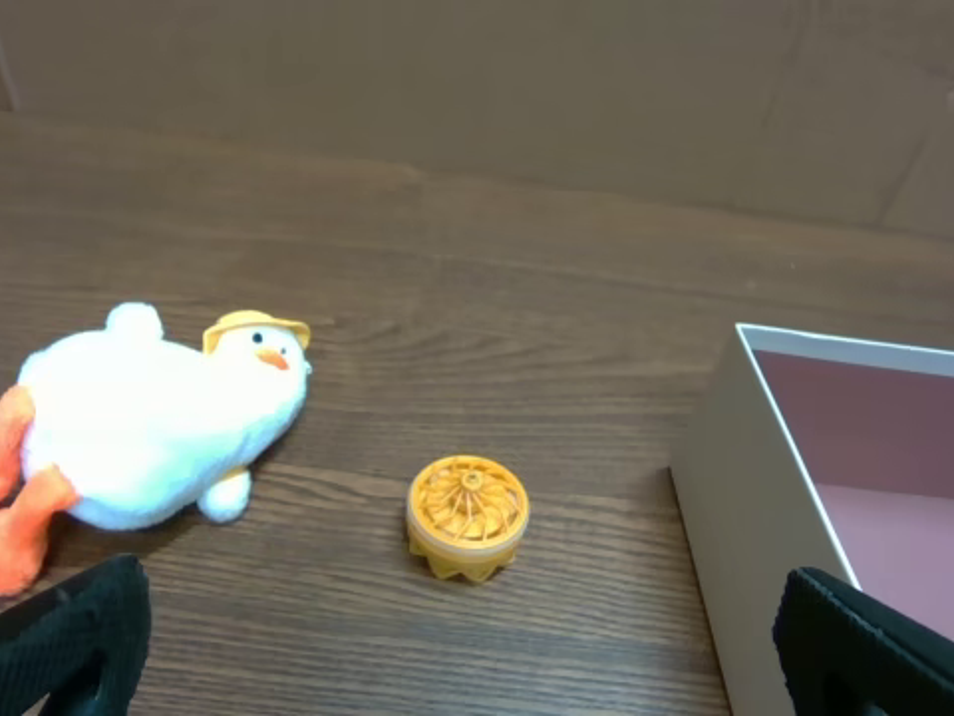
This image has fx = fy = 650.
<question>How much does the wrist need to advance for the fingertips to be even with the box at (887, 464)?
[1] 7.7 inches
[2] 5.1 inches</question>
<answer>1</answer>
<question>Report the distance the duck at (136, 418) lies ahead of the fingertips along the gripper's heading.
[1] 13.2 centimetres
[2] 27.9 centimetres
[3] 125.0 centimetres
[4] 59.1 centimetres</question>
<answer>1</answer>
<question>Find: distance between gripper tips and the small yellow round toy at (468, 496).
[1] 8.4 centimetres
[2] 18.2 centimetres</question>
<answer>2</answer>
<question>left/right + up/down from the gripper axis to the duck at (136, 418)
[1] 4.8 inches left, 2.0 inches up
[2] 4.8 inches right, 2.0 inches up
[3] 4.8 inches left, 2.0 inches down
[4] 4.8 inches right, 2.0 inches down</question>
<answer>3</answer>
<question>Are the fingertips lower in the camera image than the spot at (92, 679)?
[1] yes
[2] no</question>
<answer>2</answer>
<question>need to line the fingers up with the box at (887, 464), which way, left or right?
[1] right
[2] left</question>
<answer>1</answer>
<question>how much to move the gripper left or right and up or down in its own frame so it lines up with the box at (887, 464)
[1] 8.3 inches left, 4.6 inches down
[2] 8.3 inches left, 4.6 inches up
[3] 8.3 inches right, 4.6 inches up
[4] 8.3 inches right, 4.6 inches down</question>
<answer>4</answer>
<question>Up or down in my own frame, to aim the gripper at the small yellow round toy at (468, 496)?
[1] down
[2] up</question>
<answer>1</answer>
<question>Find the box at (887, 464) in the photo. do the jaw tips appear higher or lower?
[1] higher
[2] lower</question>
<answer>2</answer>
